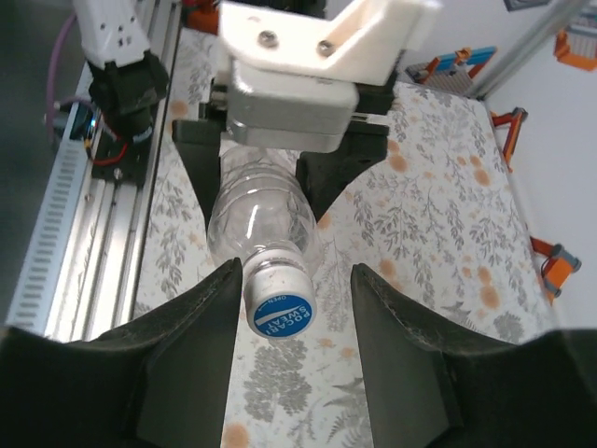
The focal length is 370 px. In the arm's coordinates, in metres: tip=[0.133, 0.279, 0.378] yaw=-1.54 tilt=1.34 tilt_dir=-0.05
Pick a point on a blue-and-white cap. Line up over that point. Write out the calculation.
Blue-and-white cap: at (281, 313)
Where the gripper would land: (295, 270)
Gap right in the image: about -0.003 m
Gap up in the image: about -0.016 m
Image right, in the arm's axes = (cos(yaw), sin(yaw)) = (cos(-1.54), sin(-1.54)) = (0.031, -1.000)
Image up, in the arm's axes = (-sin(yaw), cos(yaw)) = (1.000, 0.031)
Move = gap right * image right + gap up * image up = -0.003 * (0.031, -1.000) + (-0.016) * (1.000, 0.031) = (-0.016, 0.003) m
Target = tip + move = (0.133, 0.279) + (-0.016, 0.003) = (0.117, 0.282) m
Length of the move = sqrt((-0.016)^2 + 0.003^2) = 0.016 m
Already lined up (within 0.02 m)? 0.016 < 0.02, so yes
